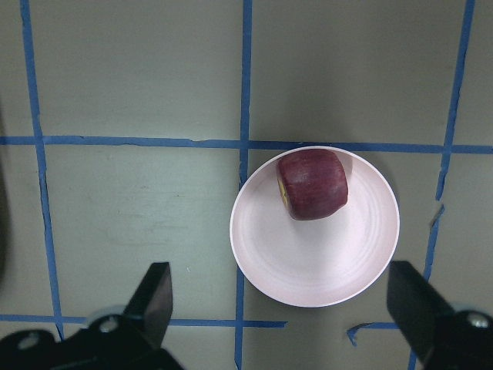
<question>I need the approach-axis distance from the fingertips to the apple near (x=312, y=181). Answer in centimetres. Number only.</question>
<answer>19.9</answer>
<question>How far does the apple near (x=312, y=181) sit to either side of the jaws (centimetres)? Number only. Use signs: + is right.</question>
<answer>4.2</answer>
